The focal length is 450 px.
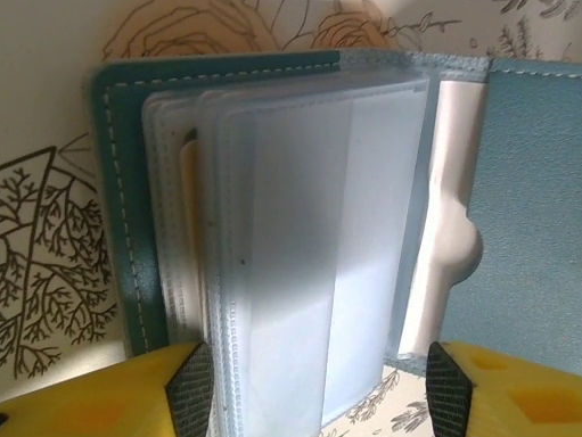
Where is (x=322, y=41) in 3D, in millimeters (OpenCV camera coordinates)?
(8, -42, 104)

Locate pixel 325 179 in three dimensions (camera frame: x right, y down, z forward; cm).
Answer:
(0.7, -0.8, 8.6)

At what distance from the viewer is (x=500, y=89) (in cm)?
10.1

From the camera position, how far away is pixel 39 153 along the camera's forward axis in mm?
79

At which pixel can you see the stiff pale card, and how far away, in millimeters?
(450, 188), 112 millimeters

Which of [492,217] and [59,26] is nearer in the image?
[59,26]

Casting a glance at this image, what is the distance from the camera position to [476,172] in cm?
10.7

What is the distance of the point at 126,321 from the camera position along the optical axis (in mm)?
89

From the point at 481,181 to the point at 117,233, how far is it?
0.08 metres

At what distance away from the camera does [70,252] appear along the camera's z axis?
89mm

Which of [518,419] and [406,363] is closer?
[518,419]

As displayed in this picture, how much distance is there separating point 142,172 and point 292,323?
0.145ft

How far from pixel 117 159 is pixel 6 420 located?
0.136 ft

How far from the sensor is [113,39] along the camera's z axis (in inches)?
3.11

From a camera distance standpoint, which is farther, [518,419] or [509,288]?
[509,288]

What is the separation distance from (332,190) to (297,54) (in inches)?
1.24

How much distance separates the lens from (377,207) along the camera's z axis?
10.1cm

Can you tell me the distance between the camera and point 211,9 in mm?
87
